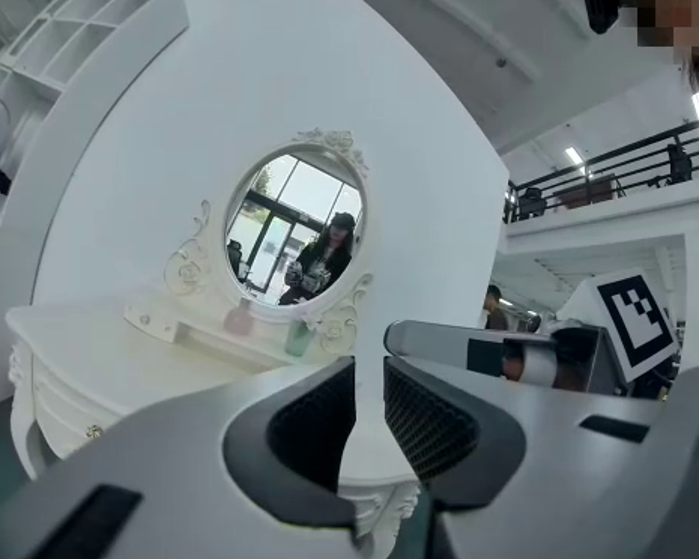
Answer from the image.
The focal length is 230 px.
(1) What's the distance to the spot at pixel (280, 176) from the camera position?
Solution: 71.5 cm.
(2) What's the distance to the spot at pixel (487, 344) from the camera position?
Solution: 10.8 cm.
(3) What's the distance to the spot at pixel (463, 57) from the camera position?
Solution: 257.7 cm.
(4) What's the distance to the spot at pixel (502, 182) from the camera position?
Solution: 98.4 cm.
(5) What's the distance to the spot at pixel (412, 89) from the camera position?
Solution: 80.9 cm.
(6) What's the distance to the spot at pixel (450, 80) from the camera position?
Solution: 300.0 cm.
